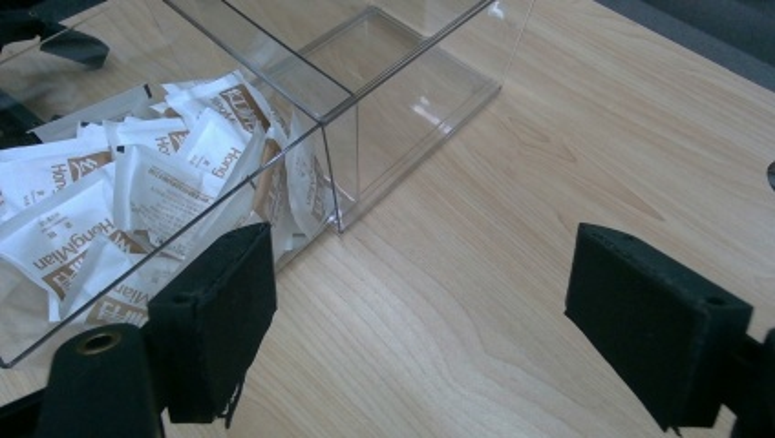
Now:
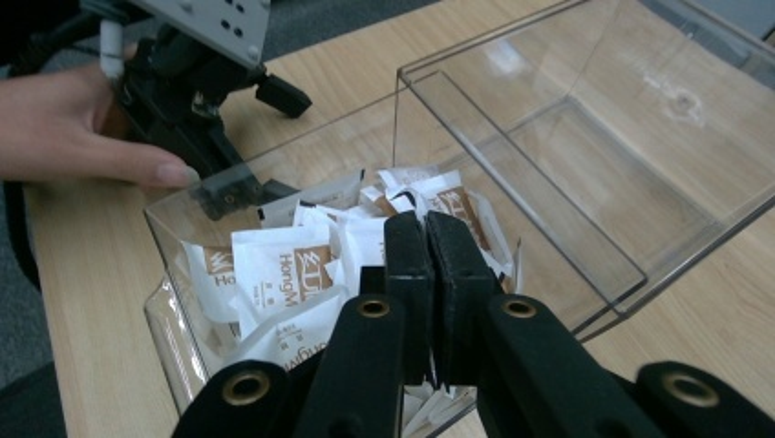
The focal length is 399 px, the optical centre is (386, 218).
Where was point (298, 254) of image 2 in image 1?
[73, 163]
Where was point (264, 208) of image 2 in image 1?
[36, 132]
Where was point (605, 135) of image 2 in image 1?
[405, 33]
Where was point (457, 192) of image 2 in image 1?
[239, 88]
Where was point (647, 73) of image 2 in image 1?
out of view
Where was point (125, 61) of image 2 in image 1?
out of view
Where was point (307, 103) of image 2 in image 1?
[103, 47]
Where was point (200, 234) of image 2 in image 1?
out of view
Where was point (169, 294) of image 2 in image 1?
out of view
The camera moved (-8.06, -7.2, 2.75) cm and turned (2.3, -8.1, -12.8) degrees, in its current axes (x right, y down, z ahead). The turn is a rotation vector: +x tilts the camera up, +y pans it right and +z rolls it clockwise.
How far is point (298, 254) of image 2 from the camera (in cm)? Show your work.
Same point in image 1: (73, 163)
Lens distortion: small
Without the rotation = (73, 163) rotated by (-2.3, 8.1, 12.8) degrees = (173, 128)
Parallax in y = 128 - 254 = -126 px
Pixels from centre = 128 - 218 = -90 px
Depth = (focal length · move down - pixels from centre · move ahead) / parallax = (399 · (-7.2) - (-90) · 2.75) / (-126) = (-2872.8 - (-247.5)) / (-126) = -2625.3 / (-126) = 20.8 cm
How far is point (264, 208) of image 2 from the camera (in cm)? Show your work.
Same point in image 1: (36, 132)
Lens distortion: small
Without the rotation = (36, 132) rotated by (-2.3, 8.1, 12.8) degrees = (150, 95)
Parallax in x = 150 - 264 = -114 px
Pixels from centre = 150 - 386 = -236 px
Depth = (focal length · move right - pixels from centre · move ahead) / parallax = (399 · (-8.06) - (-236) · 2.75) / (-114) = (-3215.94 - (-649)) / (-114) = -2566.94 / (-114) = 22.5 cm
